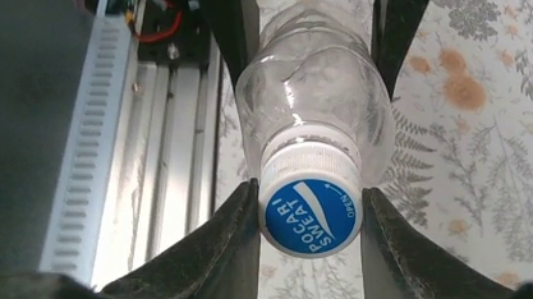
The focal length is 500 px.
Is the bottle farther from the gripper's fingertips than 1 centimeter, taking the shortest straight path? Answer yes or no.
yes
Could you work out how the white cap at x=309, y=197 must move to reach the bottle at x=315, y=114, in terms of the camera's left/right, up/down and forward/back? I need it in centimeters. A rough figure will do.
right 0 centimeters, up 2 centimeters, forward 3 centimeters
